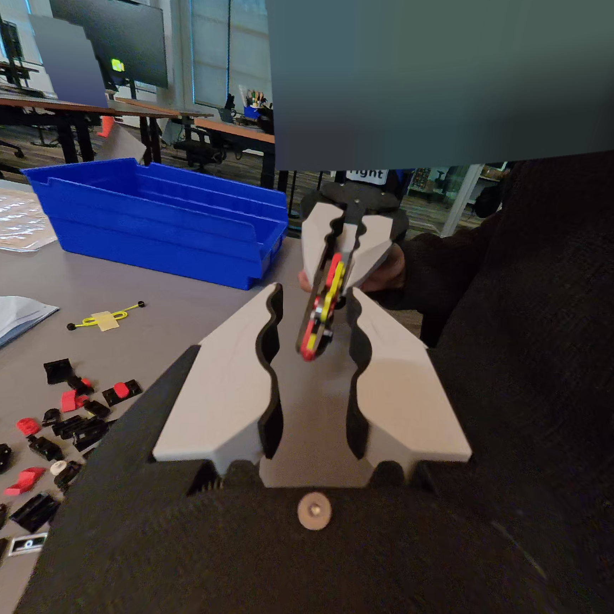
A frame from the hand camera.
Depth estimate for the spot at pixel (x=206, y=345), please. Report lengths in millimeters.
The camera is 95 millimeters from the spot at pixel (x=206, y=345).
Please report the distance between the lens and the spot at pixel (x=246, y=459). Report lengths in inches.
I'd estimate 2.7 inches.
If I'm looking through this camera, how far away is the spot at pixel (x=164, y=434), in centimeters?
Maybe 6.7 centimeters.
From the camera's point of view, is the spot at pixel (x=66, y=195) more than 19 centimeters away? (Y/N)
Y
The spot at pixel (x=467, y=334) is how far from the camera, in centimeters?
Estimated at 25.5 centimeters.
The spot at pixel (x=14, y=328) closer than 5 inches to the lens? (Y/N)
N
